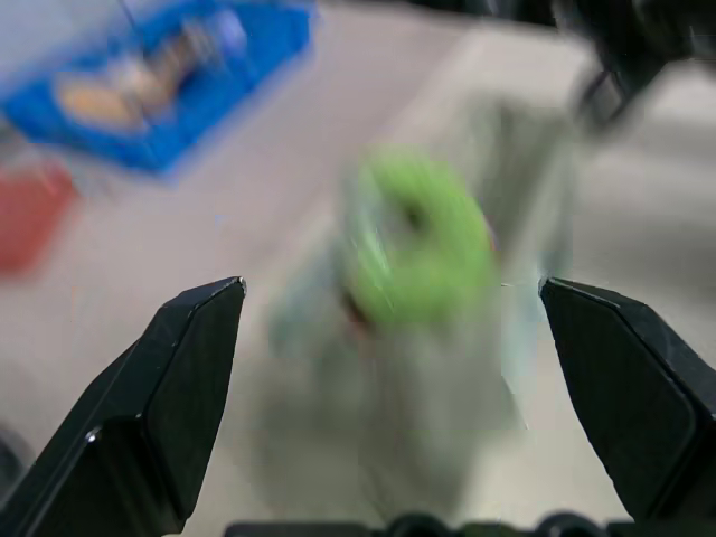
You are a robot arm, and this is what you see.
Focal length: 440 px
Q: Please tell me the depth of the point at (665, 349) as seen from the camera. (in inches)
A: Approximately 2.7 inches.
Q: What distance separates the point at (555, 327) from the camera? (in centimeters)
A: Around 10.1 centimeters.
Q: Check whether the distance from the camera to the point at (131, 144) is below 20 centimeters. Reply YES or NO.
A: NO.
